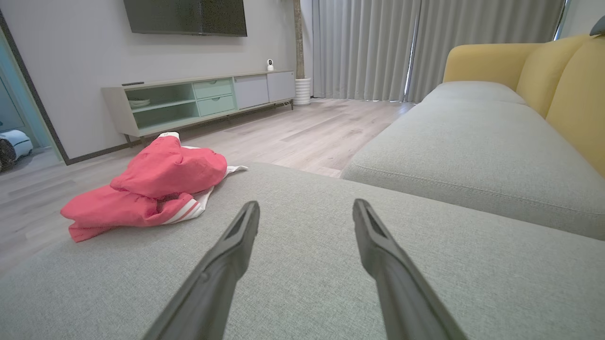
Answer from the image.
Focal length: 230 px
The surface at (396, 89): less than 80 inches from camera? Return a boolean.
False
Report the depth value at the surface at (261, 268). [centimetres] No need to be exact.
24 centimetres.
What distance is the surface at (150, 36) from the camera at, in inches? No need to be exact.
75 inches.
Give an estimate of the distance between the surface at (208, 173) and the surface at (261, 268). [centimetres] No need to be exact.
21 centimetres.
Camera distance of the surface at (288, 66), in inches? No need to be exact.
131 inches.
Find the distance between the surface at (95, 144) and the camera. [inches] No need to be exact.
71 inches.
